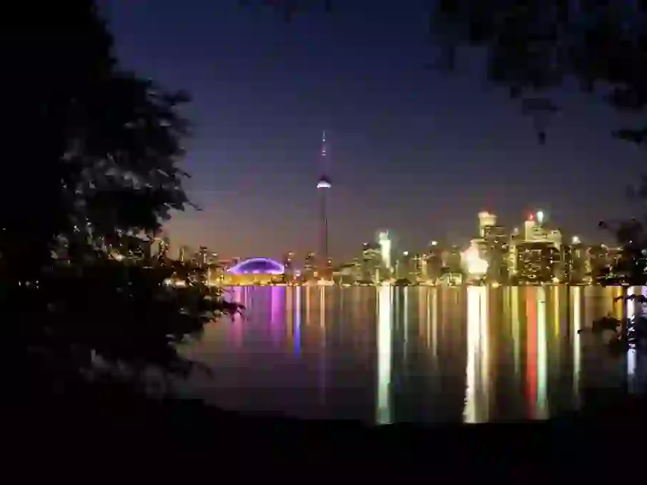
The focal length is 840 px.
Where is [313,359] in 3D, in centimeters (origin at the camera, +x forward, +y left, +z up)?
(3372, 40, -470)

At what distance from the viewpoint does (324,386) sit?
2538 cm

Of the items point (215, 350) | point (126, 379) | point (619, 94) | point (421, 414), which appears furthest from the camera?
point (215, 350)

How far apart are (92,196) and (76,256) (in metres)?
0.75

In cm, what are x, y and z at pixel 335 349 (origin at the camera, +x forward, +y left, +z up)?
(3896, -57, -497)

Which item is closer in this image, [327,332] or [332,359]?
[332,359]

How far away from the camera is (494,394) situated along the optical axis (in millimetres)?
23544

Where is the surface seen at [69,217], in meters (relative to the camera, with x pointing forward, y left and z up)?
(9.69, 2.88, 0.28)

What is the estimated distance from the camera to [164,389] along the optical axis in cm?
1016

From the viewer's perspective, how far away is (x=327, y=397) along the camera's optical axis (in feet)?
75.0

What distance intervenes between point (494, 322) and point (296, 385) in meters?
41.8

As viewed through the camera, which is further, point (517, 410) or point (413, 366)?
point (413, 366)

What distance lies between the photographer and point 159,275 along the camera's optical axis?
32.3ft

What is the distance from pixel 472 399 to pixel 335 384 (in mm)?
5029

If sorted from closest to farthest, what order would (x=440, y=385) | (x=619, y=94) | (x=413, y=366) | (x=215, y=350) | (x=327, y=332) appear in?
(x=619, y=94) < (x=440, y=385) < (x=413, y=366) < (x=215, y=350) < (x=327, y=332)

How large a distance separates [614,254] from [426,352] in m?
30.3

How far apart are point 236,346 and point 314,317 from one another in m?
33.9

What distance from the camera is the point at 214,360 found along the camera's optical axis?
32.3 m

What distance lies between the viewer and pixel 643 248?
744 cm

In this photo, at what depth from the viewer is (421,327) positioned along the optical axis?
57.5 metres

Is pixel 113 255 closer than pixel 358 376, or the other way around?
pixel 113 255

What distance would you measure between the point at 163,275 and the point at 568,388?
17.2 m

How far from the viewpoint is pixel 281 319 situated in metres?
71.7
